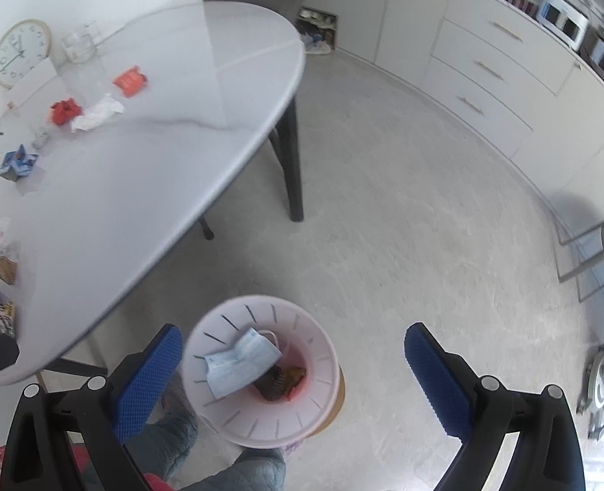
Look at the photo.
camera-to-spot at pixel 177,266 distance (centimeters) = 100.6
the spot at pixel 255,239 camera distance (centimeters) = 106.1
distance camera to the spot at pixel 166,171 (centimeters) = 25.8
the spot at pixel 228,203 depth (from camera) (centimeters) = 112.9
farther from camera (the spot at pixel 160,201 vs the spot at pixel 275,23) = spot at pixel 275,23
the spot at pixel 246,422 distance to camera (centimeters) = 41.1
